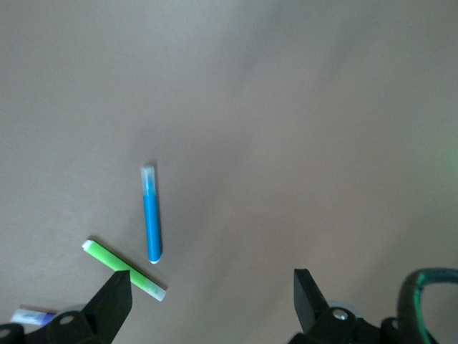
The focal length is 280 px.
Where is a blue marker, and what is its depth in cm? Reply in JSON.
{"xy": [152, 214], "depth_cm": 34.3}
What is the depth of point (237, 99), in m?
0.33
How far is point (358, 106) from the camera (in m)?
0.35
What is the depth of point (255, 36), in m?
0.31
